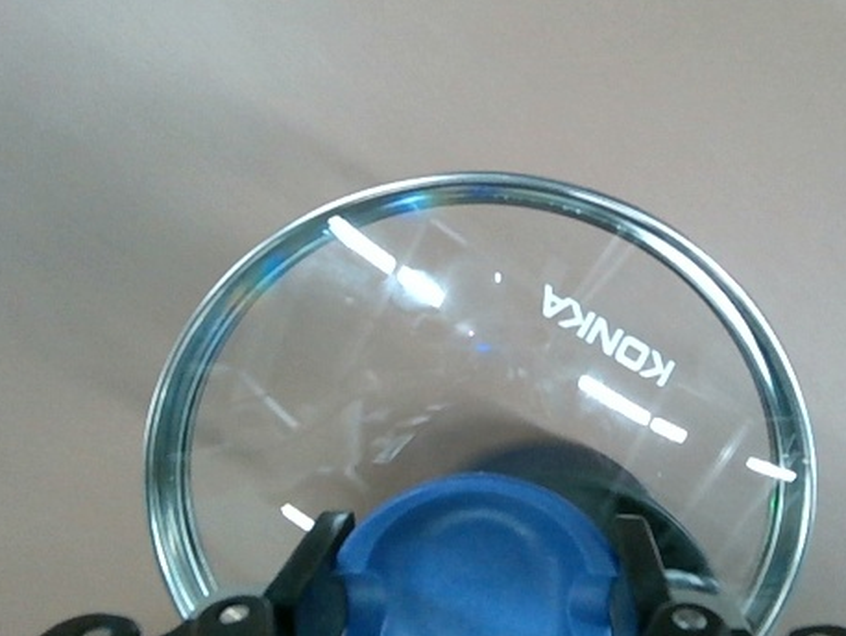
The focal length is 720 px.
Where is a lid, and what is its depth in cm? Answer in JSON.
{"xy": [416, 289], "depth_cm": 36.0}
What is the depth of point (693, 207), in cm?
41.4
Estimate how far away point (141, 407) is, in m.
0.402
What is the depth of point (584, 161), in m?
0.408
